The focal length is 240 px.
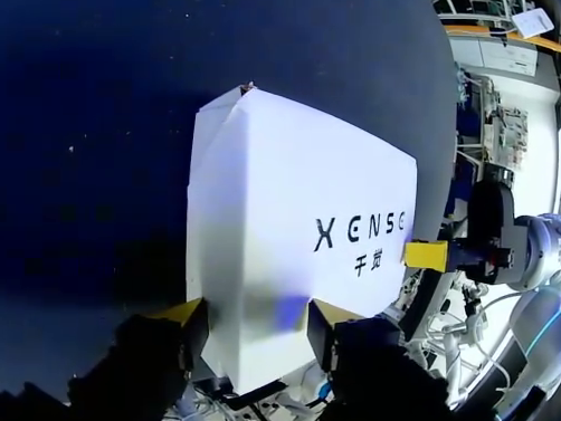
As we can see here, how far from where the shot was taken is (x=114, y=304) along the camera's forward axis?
9.7 cm

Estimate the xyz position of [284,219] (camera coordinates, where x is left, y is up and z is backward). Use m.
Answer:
(-0.002, -0.004, -0.102)

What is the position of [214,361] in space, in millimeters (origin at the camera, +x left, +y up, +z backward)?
(36, -85, -110)

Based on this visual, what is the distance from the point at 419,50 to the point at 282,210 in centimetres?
38.0

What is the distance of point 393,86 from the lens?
21.8 cm

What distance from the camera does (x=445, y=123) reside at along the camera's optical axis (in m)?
0.40

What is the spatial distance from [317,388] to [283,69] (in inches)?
104.47

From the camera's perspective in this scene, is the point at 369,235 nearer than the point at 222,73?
No

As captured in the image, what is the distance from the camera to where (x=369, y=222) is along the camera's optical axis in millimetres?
157

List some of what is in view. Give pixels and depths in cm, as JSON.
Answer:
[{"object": "box", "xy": [279, 211], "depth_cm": 9.9}]

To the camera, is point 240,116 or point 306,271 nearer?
point 240,116

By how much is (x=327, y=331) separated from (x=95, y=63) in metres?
0.16

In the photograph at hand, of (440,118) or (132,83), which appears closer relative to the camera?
(132,83)

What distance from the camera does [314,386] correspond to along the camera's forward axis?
1.93m

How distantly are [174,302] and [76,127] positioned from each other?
108 mm

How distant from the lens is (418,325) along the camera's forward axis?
1.08 m

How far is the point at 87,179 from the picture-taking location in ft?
0.26

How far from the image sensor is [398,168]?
0.18 meters
